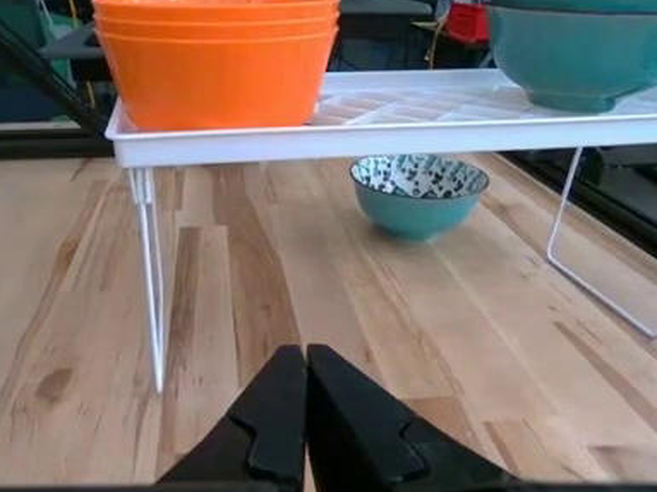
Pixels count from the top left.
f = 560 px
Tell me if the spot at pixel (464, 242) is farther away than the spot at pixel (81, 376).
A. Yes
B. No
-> A.
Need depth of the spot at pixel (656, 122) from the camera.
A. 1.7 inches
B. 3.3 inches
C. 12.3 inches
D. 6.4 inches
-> C.
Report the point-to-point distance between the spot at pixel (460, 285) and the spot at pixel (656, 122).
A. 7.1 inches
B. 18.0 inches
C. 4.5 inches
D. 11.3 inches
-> A.
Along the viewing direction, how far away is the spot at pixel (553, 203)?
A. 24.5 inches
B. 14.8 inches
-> A.
